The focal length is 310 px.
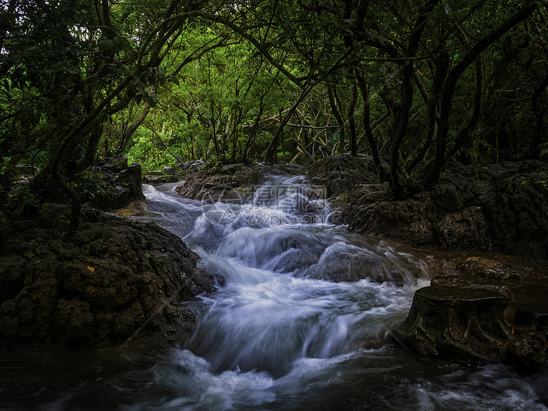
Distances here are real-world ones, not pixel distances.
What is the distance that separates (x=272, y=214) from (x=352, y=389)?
7894 millimetres

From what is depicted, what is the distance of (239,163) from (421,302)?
1189 centimetres

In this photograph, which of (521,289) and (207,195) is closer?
(521,289)

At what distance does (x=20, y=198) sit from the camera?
4.21 m

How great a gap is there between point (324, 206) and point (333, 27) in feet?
23.6

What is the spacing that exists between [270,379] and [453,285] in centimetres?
264

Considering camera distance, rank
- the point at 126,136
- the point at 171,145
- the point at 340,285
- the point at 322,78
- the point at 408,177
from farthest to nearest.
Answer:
the point at 171,145, the point at 126,136, the point at 408,177, the point at 340,285, the point at 322,78

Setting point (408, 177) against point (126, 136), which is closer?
point (408, 177)

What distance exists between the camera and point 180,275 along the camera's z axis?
4.96 m

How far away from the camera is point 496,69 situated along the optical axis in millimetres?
7913

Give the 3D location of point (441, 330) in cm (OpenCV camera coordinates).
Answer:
(179, 134, 342)

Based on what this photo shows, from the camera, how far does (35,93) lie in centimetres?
439

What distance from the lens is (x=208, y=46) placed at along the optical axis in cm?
1150

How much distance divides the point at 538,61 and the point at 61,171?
36.2 feet

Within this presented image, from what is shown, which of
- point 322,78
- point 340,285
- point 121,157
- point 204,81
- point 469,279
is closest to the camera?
point 322,78

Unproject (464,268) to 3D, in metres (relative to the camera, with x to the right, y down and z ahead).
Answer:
(3.36, 1.12, 5.67)

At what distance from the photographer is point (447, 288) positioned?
3.89 metres

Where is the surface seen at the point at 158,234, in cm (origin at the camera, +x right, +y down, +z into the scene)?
(-200, 50, 530)

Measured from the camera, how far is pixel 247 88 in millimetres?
12673

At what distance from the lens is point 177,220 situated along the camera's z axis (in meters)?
8.80

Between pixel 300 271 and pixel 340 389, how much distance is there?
11.0ft

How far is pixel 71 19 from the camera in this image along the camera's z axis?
3.83m
